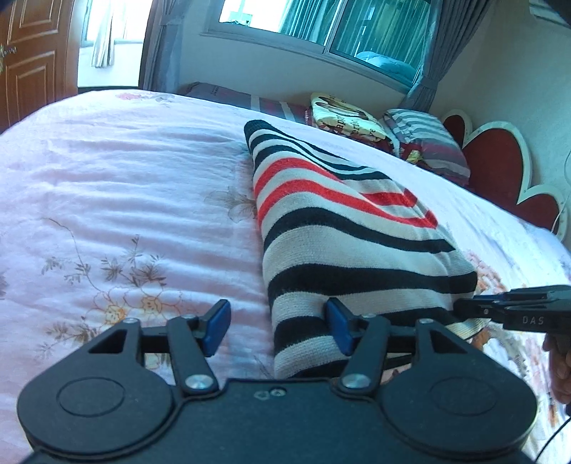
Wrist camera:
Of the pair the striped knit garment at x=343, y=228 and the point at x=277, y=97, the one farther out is the point at x=277, y=97.
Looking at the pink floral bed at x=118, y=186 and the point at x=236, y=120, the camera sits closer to the pink floral bed at x=118, y=186.
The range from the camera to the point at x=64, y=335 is 0.11 m.
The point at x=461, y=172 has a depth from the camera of 1.29 m.
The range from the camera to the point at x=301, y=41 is 1.40 m.
